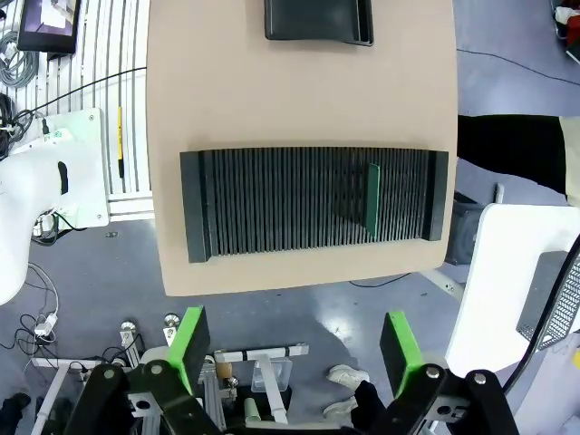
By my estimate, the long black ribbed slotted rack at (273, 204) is 0.54 m from the camera.
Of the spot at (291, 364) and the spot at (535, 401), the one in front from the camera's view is the spot at (291, 364).
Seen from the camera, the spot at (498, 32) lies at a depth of 1.49 m.
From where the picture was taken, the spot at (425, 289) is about 1.89 m away.
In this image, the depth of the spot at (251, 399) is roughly 1.74 m.
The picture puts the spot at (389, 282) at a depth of 1.80 m.
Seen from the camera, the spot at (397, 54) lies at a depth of 0.53 m.
